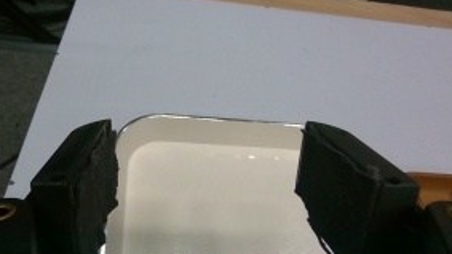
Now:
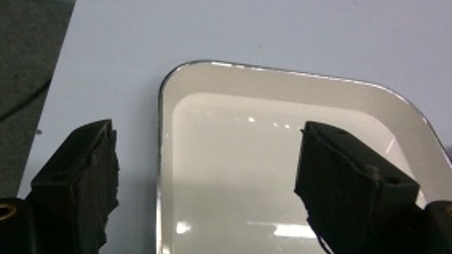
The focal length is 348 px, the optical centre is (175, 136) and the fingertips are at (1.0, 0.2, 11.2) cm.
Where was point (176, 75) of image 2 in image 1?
[132, 127]
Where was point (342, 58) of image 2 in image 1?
[292, 104]
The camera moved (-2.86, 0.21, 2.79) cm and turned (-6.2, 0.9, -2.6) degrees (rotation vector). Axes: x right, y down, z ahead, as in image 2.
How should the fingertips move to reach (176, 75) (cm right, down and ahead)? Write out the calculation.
Match in image 1: (132, 127)
Lens distortion: small
With the camera's turn undone = (132, 127) rotated by (6.2, -0.9, 2.6) degrees = (127, 87)
Parallax in x = 127 - 176 = -49 px
Pixels from centre = 127 - 175 = -48 px
Depth = (focal length * move right - pixels from centre * move ahead) / parallax = (348 * (-2.86) - (-48) * 2.79) / (-49) = (-995.28 - (-133.92)) / (-49) = -861.36 / (-49) = 17.6 cm
Right of the camera = (x - centre x) * depth / focal length = (176 - 175) * 17.6 / 348 = 0.1 cm
Down from the camera = (y - centre y) * depth / focal length = (75 - 136) * 17.6 / 348 = -3.1 cm
From the fingertips = (right, down, depth) - fingertips = (0.1, -3.1, 17.6) - (1.0, 0.2, 11.2) = (-0.9, -3.3, 6.4) cm
If I closed now, would that point be between the fingertips? no
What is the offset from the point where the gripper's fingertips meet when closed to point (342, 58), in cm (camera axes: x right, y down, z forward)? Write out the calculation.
Match in image 1: (292, 104)
Lens distortion: small
With the camera's turn undone = (292, 104) rotated by (6.2, -0.9, 2.6) degrees = (290, 71)
Parallax in x = 290 - 342 = -52 px
Pixels from centre = 290 - 175 = 115 px
Depth = (focal length * move right - pixels from centre * move ahead) / parallax = (348 * (-2.86) - 115 * 2.79) / (-52) = (-995.28 - 320.85) / (-52) = -1316.13 / (-52) = 25.3 cm
Right of the camera = (x - centre x) * depth / focal length = (342 - 175) * 25.3 / 348 = 12.1 cm
Down from the camera = (y - centre y) * depth / focal length = (58 - 136) * 25.3 / 348 = -5.7 cm
From the fingertips = (right, down, depth) - fingertips = (12.1, -5.7, 25.3) - (1.0, 0.2, 11.2) = (11.1, -5.9, 14.1) cm
If I closed now, would that point be between the fingertips? no
